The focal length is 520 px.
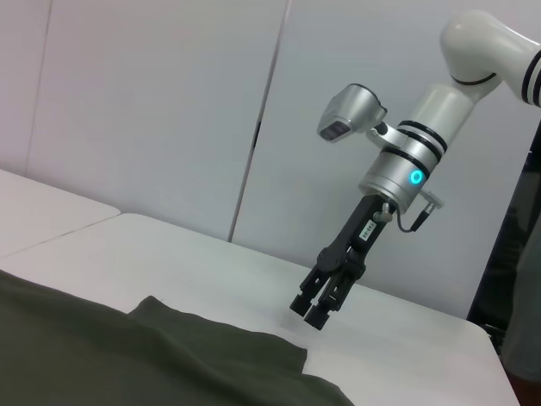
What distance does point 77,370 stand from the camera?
41.9 cm

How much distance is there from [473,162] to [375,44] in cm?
22.0

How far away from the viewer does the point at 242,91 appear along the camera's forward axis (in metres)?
0.799

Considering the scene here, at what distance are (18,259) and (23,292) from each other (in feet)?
0.337

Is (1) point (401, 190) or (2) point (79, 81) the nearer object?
(1) point (401, 190)

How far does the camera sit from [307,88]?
2.560ft

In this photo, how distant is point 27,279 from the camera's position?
0.551 meters

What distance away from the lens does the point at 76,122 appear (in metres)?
0.862

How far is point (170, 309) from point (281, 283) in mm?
206

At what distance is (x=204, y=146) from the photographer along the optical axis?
2.709ft

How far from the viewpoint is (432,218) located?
30.93 inches

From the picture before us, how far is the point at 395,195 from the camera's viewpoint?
0.532 m

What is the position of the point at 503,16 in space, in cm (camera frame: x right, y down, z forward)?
(31.4, -25.1, 71.9)

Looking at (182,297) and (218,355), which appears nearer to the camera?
(218,355)

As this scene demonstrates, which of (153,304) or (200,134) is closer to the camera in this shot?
(153,304)

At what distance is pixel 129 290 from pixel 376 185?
0.960ft

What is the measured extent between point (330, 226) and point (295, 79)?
0.748 ft

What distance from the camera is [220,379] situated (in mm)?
447

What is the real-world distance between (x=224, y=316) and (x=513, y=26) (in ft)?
1.782

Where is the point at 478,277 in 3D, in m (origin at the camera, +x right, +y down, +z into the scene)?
(0.309, 0.110, 0.789)

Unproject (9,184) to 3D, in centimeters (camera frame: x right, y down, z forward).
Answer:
(-41.6, -3.0, 84.2)

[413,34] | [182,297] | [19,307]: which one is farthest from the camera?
[413,34]

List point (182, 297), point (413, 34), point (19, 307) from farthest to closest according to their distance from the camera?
point (413, 34) > point (182, 297) > point (19, 307)
